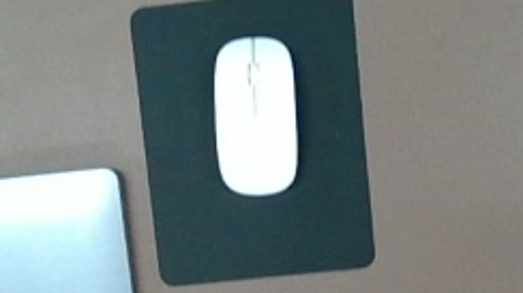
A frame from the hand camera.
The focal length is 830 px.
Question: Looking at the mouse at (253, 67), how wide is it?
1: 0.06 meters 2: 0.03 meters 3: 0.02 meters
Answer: 1: 0.06 meters

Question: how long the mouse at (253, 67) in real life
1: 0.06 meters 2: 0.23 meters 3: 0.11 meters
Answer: 3: 0.11 meters

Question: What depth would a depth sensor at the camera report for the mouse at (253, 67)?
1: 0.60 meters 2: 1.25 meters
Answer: 1: 0.60 meters

